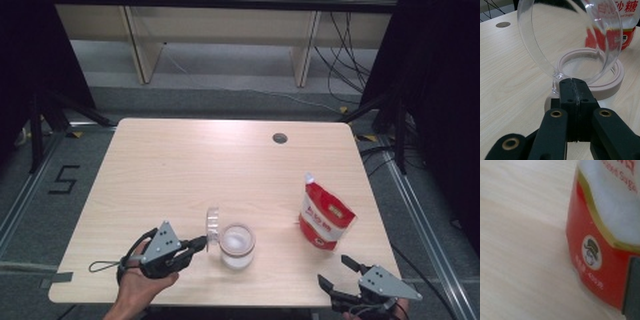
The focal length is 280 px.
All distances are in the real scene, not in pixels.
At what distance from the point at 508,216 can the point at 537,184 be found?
69mm

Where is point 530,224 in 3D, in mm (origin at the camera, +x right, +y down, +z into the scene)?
(-29, -15, 262)

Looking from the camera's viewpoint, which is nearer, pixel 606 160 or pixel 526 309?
pixel 606 160

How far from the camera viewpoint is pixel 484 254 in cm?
22.3

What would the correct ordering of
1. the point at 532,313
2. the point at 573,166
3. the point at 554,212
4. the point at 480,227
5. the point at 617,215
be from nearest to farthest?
the point at 617,215, the point at 532,313, the point at 480,227, the point at 554,212, the point at 573,166

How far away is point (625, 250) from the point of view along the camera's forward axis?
15.8 cm

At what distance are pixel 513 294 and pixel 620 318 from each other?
0.075m

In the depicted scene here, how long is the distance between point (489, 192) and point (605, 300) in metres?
0.174

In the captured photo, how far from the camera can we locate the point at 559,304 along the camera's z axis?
19.6cm

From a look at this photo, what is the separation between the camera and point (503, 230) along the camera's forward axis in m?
0.249

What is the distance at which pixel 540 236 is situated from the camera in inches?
9.83

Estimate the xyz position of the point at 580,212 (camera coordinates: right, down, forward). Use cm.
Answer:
(1.3, -1.8, 19.2)

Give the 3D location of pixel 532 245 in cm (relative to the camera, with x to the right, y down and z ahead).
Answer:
(-2.4, 0.5, 23.9)

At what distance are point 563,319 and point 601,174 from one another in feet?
0.314

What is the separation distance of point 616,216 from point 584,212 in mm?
31

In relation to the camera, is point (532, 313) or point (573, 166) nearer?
point (532, 313)

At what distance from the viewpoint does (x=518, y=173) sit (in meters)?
0.331

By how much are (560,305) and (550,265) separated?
0.125ft

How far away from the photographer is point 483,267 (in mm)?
212

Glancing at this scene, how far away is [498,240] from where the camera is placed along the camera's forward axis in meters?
0.238

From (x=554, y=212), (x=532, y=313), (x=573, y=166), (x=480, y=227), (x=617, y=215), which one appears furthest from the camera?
(x=573, y=166)

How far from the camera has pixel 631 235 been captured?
0.152 meters
